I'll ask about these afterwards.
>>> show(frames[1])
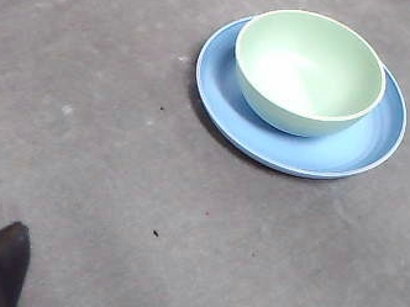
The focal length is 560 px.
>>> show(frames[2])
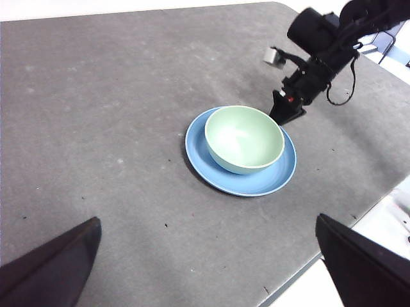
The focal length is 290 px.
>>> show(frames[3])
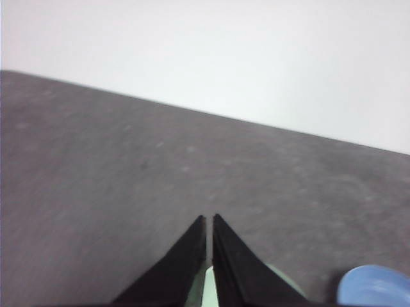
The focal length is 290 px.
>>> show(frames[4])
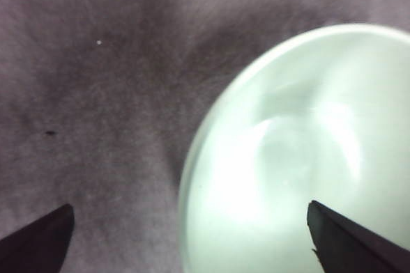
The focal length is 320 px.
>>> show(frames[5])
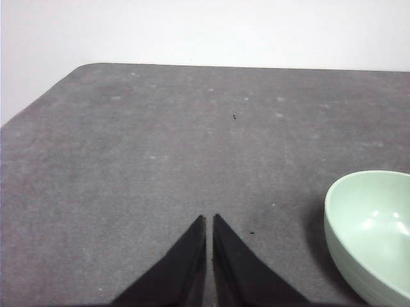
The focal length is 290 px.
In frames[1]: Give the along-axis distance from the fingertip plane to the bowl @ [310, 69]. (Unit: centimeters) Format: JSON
{"value_cm": 42.0}
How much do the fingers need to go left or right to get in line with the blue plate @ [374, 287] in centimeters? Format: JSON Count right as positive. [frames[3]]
{"right_cm": 23.6}
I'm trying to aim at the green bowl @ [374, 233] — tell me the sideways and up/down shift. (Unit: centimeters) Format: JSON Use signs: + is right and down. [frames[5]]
{"right_cm": 15.5, "down_cm": 9.7}
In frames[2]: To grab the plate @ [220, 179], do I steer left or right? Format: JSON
{"value": "right"}
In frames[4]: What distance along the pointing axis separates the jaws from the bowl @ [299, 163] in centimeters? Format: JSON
{"value_cm": 5.0}
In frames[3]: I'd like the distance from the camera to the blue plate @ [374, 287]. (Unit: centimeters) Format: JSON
{"value_cm": 42.1}
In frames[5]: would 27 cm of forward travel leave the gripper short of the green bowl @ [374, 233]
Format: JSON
{"value": false}
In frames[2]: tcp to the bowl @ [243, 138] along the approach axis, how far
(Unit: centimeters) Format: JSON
{"value_cm": 42.0}
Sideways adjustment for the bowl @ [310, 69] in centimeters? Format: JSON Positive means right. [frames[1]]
{"right_cm": 6.9}
